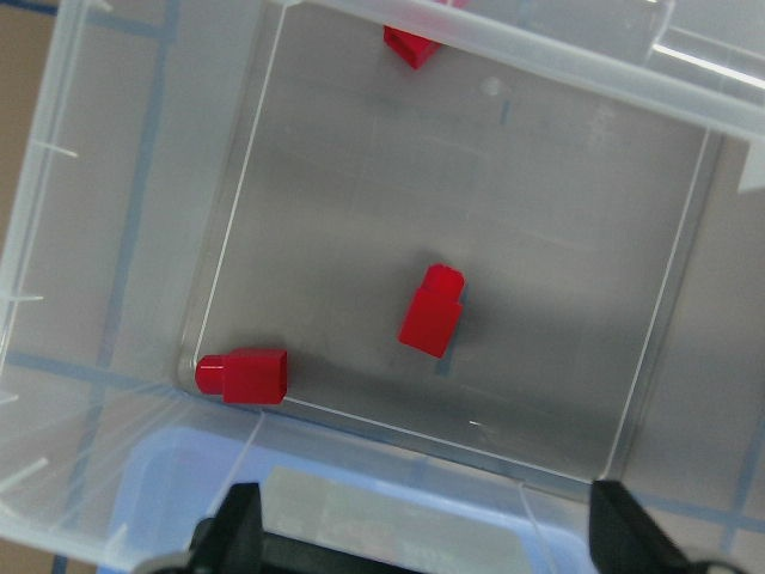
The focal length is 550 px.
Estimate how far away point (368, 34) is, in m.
0.375
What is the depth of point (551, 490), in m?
0.395
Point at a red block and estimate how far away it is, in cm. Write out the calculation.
Position in the image: (248, 376)
Edges: (195, 376), (286, 376)
Apparent size = 286 - 195 = 91 px
True size ≈ 5.9 cm
Distance from the camera = focal length × true size / apparent size = 550 × 5.9 / 91 = 35.7 cm
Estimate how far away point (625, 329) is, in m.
0.389
